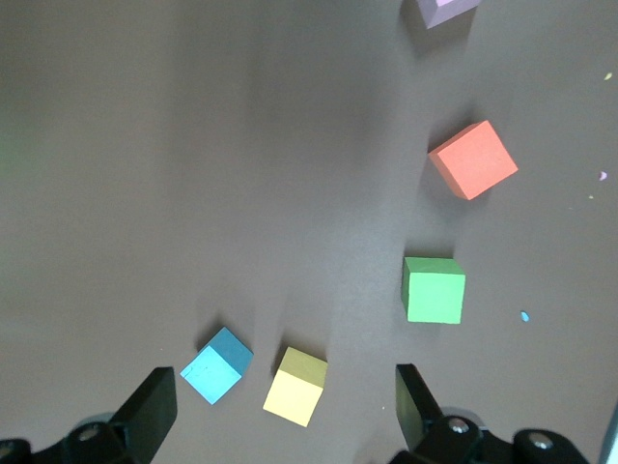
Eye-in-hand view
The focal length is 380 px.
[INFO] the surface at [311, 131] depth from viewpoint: 46.4 centimetres
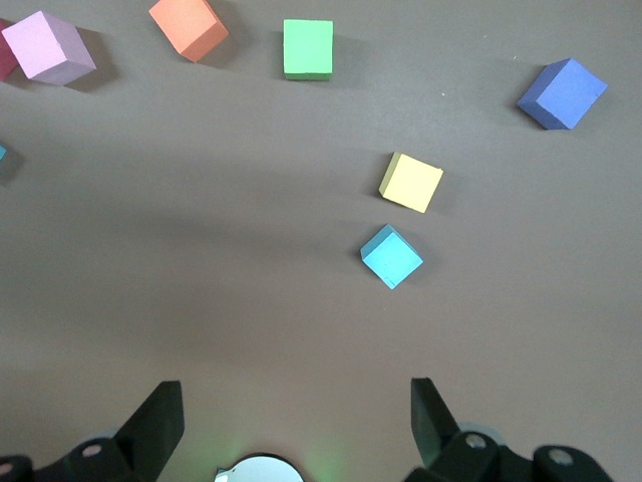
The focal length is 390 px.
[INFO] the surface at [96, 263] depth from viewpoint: 61.8 centimetres
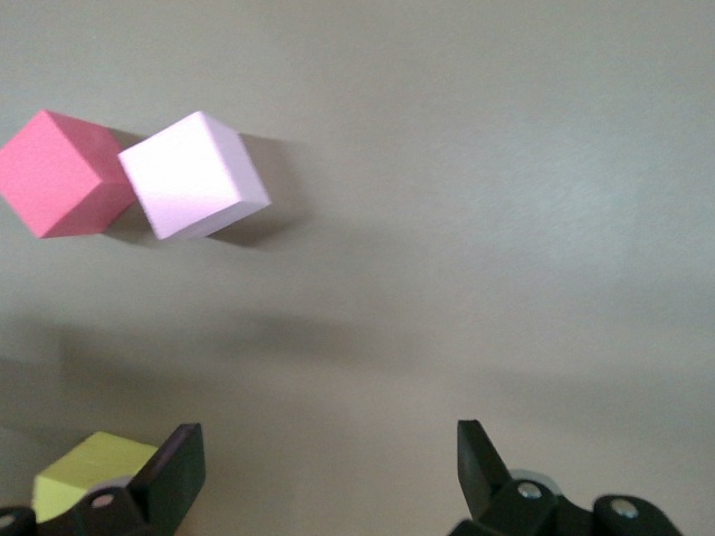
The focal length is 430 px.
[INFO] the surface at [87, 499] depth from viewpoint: 10.1 centimetres
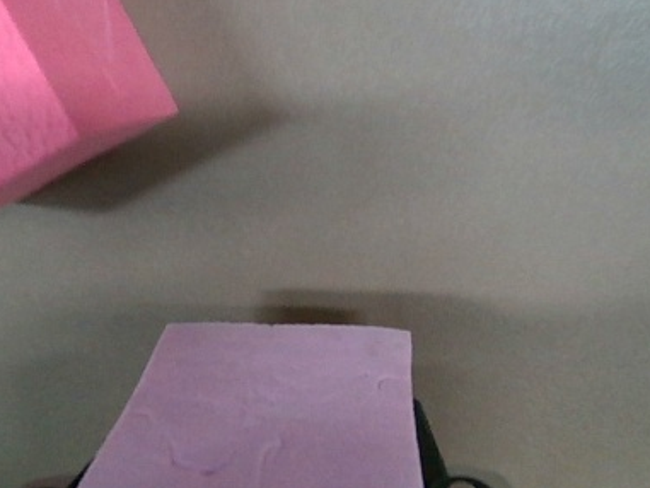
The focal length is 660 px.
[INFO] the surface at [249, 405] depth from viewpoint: 12.7 centimetres
